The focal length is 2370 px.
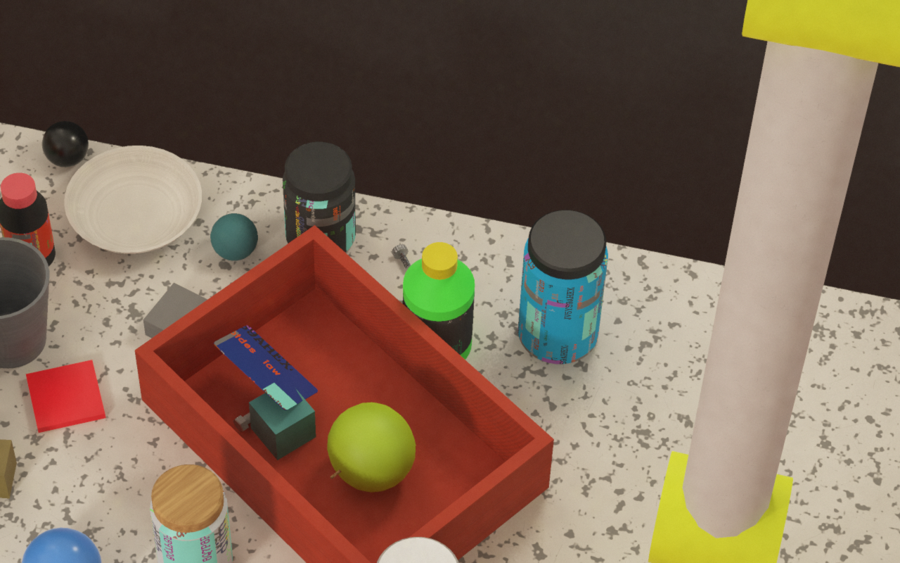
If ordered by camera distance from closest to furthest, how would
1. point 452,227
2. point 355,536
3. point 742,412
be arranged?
1. point 742,412
2. point 355,536
3. point 452,227

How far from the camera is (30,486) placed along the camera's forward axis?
1.994 metres

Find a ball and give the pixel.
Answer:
(234, 236)

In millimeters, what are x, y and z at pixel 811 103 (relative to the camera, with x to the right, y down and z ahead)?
(206, -101, 1350)

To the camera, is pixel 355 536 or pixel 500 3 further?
pixel 500 3

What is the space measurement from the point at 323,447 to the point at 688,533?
0.410m

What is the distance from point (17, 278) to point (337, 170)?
29.4 centimetres

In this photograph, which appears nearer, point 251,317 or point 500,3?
point 251,317

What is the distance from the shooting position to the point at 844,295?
2134 mm

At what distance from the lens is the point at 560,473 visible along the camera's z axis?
2.014m

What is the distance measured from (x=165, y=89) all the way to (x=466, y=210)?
1.140 feet

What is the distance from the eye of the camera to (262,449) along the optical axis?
201.8 cm

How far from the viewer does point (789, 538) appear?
1.981 meters

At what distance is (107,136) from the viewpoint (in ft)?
8.547

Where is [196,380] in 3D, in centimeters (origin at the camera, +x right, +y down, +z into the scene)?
(-22.0, 8.6, 205.9)

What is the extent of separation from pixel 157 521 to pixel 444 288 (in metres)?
0.318

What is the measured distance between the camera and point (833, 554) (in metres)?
1.972

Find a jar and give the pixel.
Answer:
(562, 286)

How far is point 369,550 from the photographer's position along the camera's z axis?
1.961 metres
